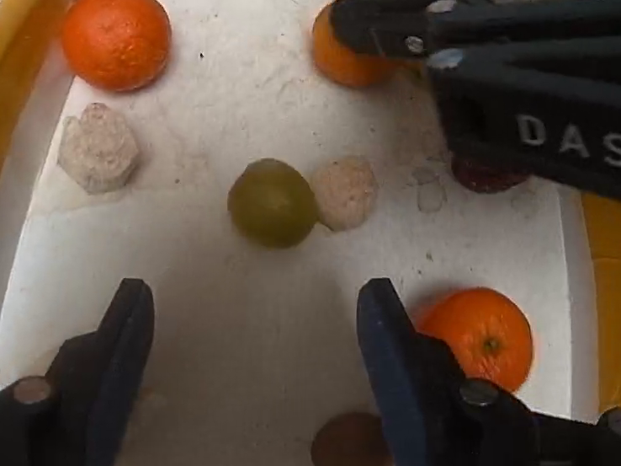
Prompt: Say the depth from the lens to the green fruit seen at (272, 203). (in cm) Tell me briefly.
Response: Roughly 14.0 cm from the viewpoint.

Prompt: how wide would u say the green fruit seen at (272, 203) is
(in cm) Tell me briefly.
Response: The green fruit seen at (272, 203): about 2.6 cm.

